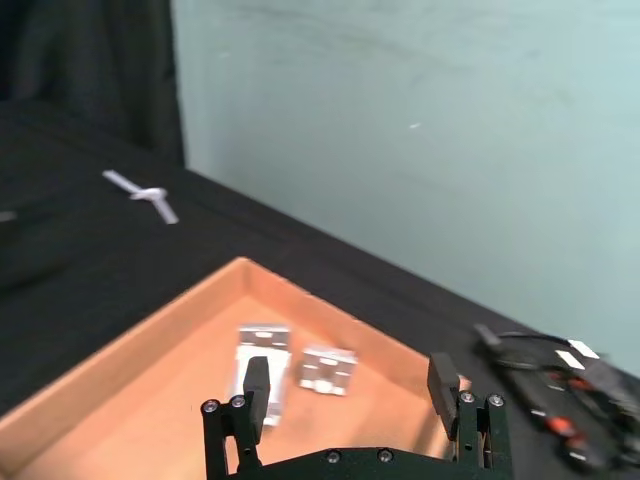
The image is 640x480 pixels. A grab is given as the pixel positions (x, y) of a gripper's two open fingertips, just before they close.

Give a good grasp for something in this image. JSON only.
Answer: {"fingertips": [[110, 202], [146, 185]]}

